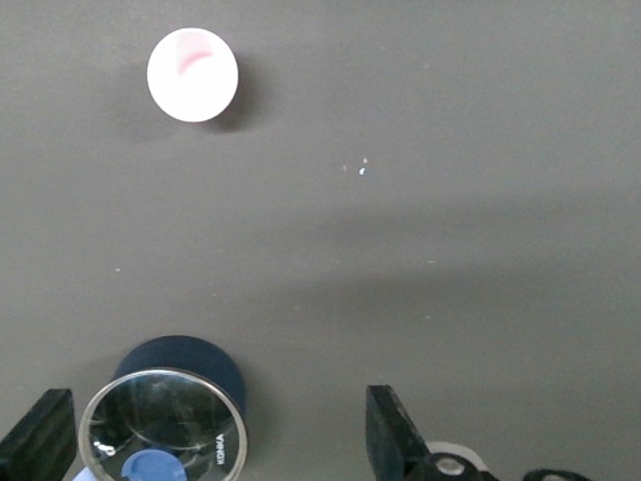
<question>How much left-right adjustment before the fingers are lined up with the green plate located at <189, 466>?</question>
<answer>I can't see the green plate here.</answer>
